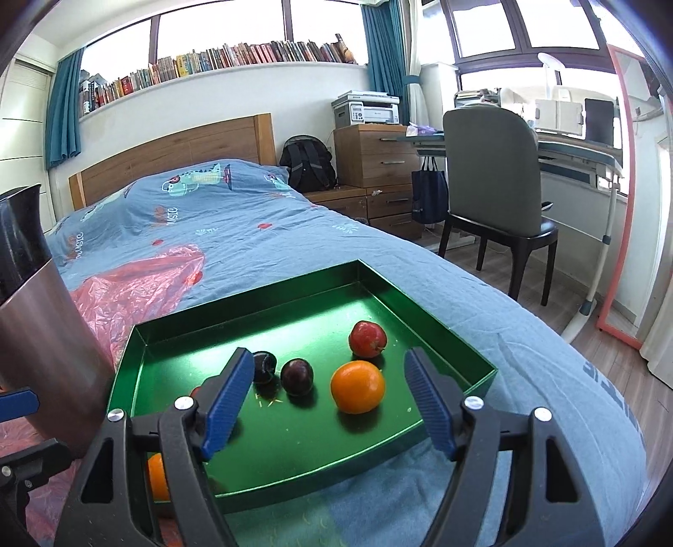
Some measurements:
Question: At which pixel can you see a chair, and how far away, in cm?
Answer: [492, 177], 72 cm

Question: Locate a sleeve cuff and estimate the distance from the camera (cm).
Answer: I don't see the sleeve cuff anywhere in the frame.

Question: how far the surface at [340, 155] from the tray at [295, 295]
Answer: Approx. 169 cm.

